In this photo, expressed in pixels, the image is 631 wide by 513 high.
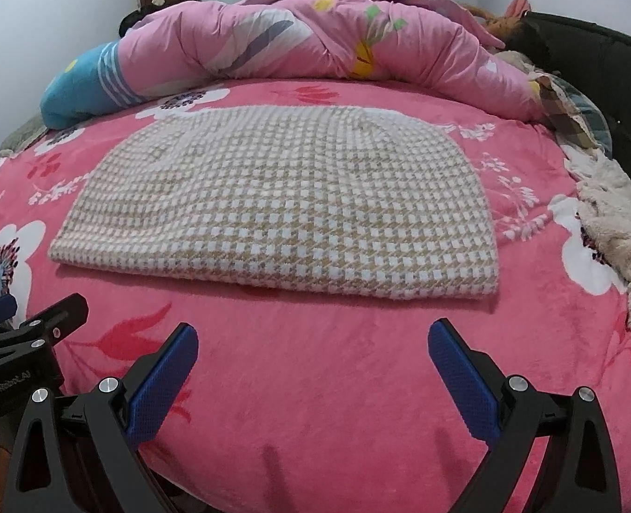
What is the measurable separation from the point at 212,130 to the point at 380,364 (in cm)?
32.0

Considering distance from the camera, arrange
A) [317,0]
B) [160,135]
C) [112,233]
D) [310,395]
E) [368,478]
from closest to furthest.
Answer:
[368,478] < [310,395] < [112,233] < [160,135] < [317,0]

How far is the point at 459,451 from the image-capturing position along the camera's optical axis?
13.6cm

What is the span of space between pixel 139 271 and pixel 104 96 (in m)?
0.714

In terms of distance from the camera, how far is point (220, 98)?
0.559 meters

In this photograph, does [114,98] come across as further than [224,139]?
Yes

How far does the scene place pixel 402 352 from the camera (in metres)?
0.187

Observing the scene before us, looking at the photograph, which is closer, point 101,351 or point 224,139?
point 101,351

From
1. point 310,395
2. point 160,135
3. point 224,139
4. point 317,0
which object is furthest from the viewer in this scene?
point 317,0

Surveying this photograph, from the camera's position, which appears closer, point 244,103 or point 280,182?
point 280,182

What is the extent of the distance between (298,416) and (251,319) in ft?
0.259

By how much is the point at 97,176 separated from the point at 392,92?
600mm

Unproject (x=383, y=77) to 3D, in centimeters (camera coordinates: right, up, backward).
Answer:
(17.7, 45.8, -61.7)

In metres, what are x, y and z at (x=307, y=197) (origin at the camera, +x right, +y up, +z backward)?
(-0.007, 0.048, -0.231)

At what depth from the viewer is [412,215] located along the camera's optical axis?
0.235 metres

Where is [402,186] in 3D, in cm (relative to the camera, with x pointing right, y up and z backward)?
(8.2, 6.5, -25.4)

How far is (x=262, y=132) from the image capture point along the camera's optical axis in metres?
0.291

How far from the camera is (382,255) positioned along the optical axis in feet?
0.716

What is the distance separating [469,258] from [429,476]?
16.7 centimetres

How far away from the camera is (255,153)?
0.267 m

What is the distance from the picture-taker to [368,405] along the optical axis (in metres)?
0.164

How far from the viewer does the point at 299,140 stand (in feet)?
0.928

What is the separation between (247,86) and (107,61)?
0.423m
